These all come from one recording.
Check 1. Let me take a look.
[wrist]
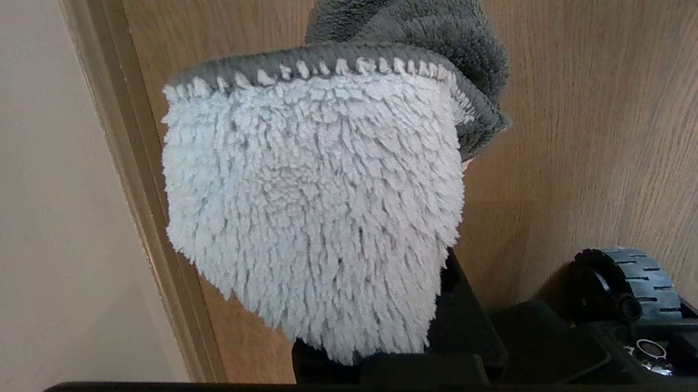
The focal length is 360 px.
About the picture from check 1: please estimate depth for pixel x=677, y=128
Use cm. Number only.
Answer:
42.5
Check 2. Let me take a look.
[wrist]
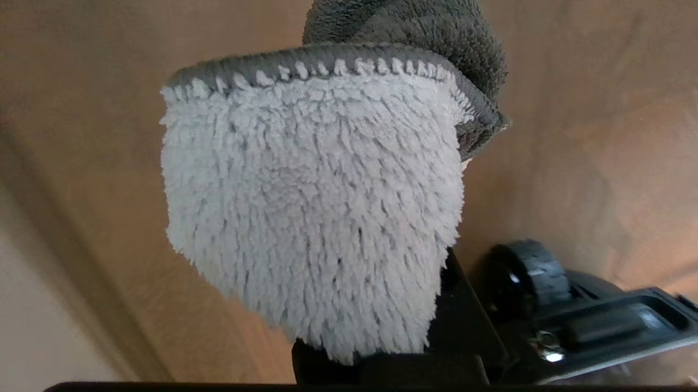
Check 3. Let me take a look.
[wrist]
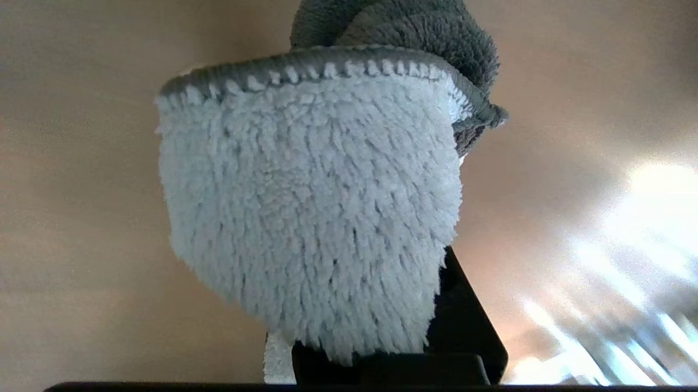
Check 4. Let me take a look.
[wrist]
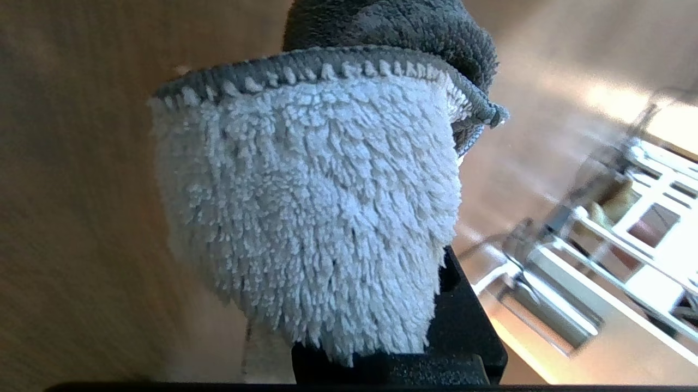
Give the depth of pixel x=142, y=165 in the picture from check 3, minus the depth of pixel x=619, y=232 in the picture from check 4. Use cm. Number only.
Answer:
-105.0
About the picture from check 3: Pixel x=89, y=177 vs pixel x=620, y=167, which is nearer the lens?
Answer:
pixel x=89, y=177
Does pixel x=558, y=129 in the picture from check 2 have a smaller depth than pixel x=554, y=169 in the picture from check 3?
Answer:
no
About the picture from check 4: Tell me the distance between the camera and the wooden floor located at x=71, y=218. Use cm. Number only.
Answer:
19.4
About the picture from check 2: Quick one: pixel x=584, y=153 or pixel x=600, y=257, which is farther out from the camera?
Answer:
pixel x=600, y=257
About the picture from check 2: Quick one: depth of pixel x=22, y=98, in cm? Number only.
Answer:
36.1
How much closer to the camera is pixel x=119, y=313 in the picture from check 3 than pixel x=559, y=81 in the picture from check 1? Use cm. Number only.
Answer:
14.7
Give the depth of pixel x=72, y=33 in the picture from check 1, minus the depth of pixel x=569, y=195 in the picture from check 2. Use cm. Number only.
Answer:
-16.1
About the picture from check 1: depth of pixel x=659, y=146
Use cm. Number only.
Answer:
43.4
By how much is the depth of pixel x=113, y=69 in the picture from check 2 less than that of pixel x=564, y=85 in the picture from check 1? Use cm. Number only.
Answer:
5.8
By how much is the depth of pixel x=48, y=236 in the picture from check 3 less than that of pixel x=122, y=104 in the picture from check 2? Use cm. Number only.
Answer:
16.5
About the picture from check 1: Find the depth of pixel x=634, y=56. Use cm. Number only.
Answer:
40.3
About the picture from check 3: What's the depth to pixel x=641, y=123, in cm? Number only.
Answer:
39.7
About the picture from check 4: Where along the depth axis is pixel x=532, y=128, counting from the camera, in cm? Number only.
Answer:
56.5
